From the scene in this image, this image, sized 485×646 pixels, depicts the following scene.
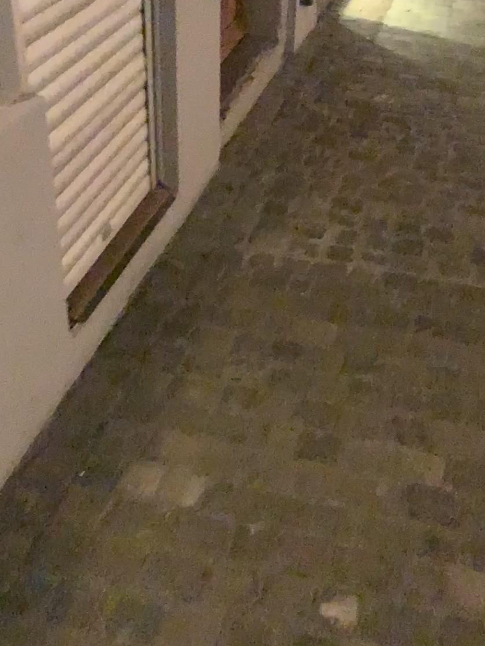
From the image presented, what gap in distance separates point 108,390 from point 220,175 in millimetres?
1196

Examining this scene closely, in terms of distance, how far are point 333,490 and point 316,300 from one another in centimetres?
71

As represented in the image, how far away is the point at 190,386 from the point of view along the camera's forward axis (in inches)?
82.0

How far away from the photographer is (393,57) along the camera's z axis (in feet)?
13.9

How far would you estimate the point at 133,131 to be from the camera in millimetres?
2385

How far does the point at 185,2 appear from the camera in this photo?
2.54 m

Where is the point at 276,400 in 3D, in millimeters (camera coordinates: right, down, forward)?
(77, 172, 2056)

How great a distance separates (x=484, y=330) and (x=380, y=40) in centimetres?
255

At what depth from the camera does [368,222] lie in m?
2.81

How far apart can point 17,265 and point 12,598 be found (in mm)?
592

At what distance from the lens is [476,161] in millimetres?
3258

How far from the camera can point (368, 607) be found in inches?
62.1

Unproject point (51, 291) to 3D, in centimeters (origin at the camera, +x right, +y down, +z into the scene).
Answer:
(-39, -7, 190)

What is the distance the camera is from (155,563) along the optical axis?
64.4 inches

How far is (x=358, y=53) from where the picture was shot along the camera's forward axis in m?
4.26

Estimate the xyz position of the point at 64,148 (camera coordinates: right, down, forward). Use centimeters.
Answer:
(-38, -38, 197)
